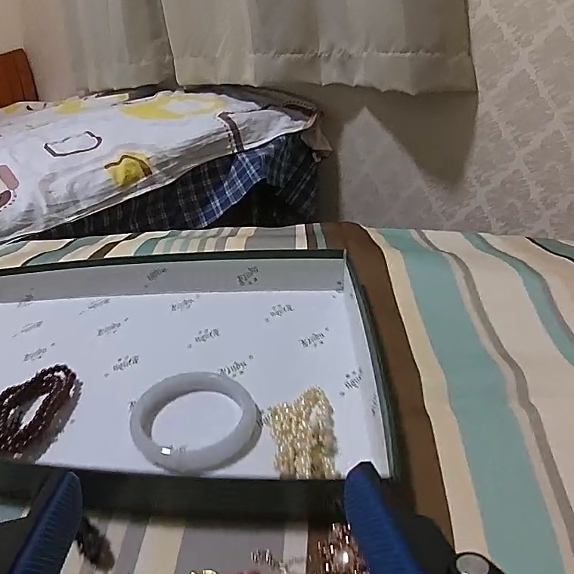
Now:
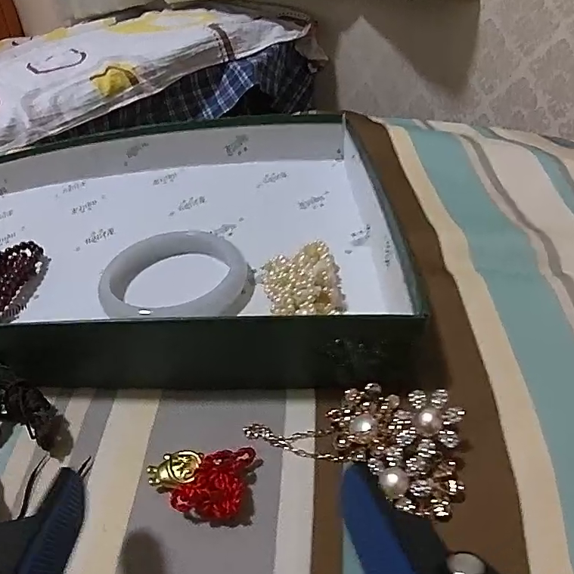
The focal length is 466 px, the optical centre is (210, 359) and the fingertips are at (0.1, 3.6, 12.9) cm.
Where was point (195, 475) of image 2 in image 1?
out of view
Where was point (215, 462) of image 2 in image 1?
out of view
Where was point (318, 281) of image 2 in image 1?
[315, 432]
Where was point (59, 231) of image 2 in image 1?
[87, 352]
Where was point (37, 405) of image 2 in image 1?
[85, 530]
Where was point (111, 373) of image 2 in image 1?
[144, 502]
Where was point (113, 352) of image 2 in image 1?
[145, 485]
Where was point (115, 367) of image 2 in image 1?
[147, 497]
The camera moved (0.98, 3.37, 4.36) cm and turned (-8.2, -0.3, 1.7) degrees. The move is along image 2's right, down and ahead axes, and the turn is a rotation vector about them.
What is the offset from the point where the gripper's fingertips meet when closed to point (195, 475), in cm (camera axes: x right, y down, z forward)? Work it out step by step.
In image 1: out of view, so can't triangulate
Depth by eye ≈ 13.9 cm
Right of the camera = (x − centre x) × depth ÷ focal length = (195 − 210) × 13.9 ÷ 466 = -0.4 cm
Down from the camera = (y − centre y) × depth ÷ focal length = (475 − 359) × 13.9 ÷ 466 = 3.5 cm
Offset = (right, down, depth) − fingertips = (-0.4, 3.5, 13.9) − (0.1, 3.6, 12.9) = (-0.5, -0.1, 1.0) cm
Is that point where the fingertips would close? maybe
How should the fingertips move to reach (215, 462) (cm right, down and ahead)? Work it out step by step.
In image 1: out of view, so can't triangulate
Depth by eye ≈ 14.1 cm
Right of the camera = (x − centre x) × depth ÷ focal length = (215 − 210) × 14.1 ÷ 466 = 0.2 cm
Down from the camera = (y − centre y) × depth ÷ focal length = (462 − 359) × 14.1 ÷ 466 = 3.1 cm
Offset = (right, down, depth) − fingertips = (0.2, 3.1, 14.1) − (0.1, 3.6, 12.9) = (0.1, -0.5, 1.2) cm
Is that point where the fingertips would close? maybe
